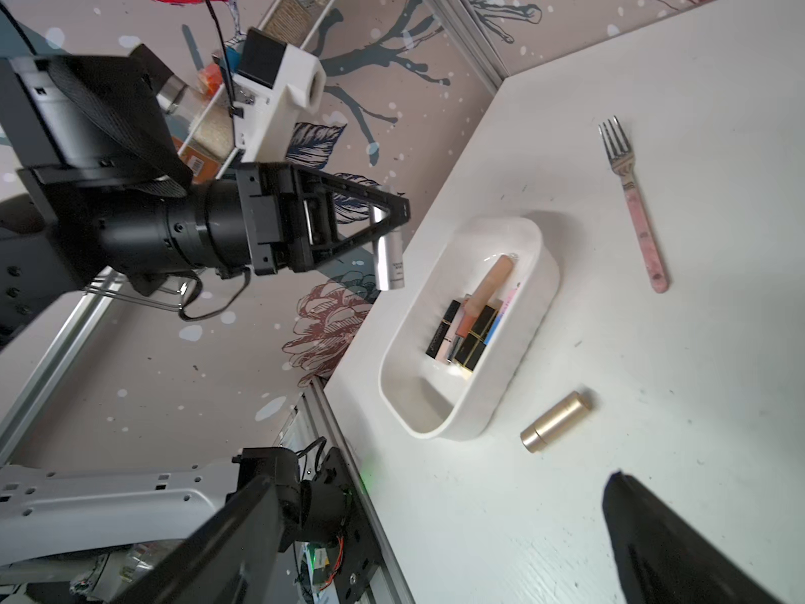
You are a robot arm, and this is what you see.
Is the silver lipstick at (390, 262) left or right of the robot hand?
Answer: left
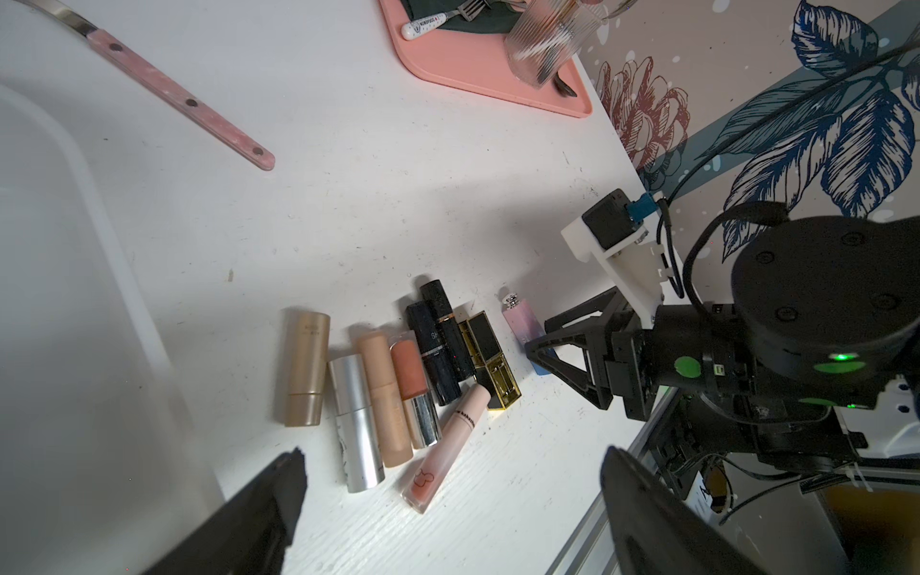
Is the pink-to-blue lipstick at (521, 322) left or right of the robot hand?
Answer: right
